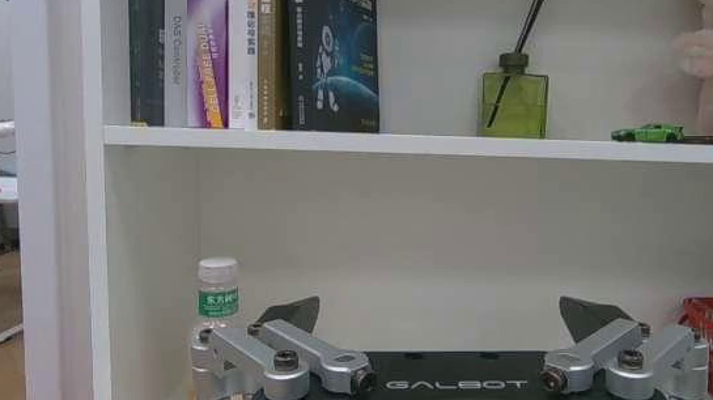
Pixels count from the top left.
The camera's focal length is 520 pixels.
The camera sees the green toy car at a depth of 22 inches.
